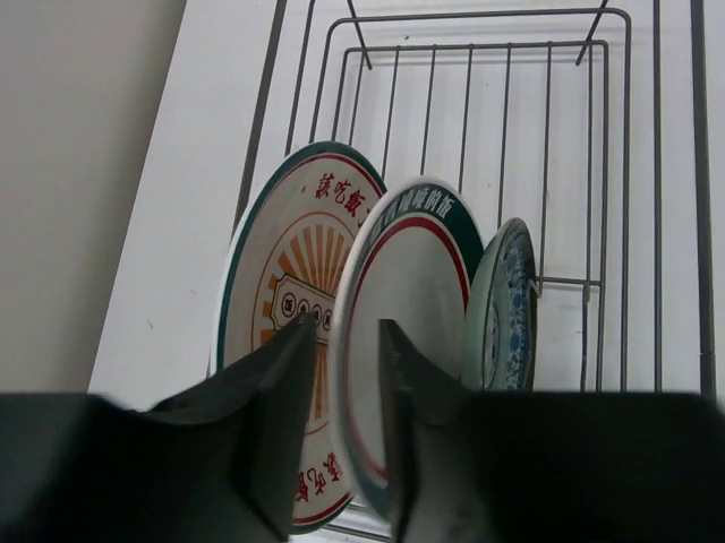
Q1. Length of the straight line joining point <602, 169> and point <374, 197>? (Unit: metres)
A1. 0.190 metres.

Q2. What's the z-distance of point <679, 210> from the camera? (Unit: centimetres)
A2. 32.4 centimetres.

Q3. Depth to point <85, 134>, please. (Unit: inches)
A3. 15.2 inches.

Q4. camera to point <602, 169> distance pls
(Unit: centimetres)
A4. 34.1 centimetres.

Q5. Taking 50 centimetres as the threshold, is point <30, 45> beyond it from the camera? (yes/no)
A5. No.

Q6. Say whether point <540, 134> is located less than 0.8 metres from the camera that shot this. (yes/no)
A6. Yes.

